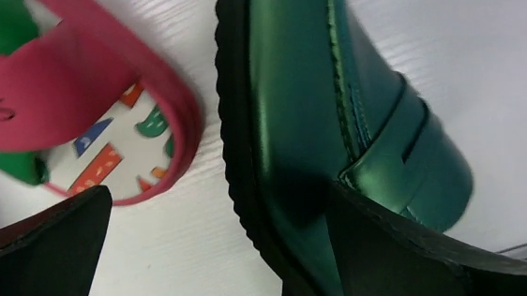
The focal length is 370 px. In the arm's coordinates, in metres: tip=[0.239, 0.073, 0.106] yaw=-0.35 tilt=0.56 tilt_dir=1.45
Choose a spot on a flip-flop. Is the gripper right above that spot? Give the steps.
Flip-flop: pixel (69, 105)
Going straight down, the gripper lands at: (239, 130)
Gap right in the image ≈ -0.061 m
Gap up in the image ≈ 0.033 m
Image right, in the arm's axes = (cos(yaw), sin(yaw)) = (cos(-0.35), sin(-0.35)) = (0.939, -0.343)
Image up, in the arm's axes = (-sin(yaw), cos(yaw)) = (0.343, 0.939)
Move = gap right · image right + gap up · image up = -0.061 · (0.939, -0.343) + 0.033 · (0.343, 0.939) = (-0.046, 0.052) m
Target = tip + move = (0.239, 0.073) + (-0.046, 0.052) = (0.193, 0.125) m
Distance to move = √((-0.046)² + 0.052²) = 0.069 m
Lined up (within 0.02 m)? 0.069 ≥ 0.02, so no
